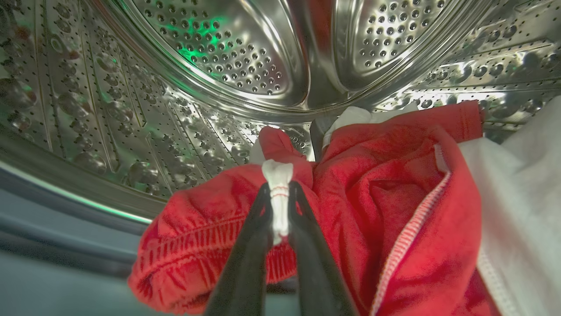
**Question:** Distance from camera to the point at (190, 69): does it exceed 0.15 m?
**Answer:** yes

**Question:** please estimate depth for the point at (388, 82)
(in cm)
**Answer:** 31.9

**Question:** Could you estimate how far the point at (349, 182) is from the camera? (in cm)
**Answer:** 14.2

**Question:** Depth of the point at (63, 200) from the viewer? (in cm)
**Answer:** 11.7

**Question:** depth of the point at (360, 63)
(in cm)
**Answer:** 30.9

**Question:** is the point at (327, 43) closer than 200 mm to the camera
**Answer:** no

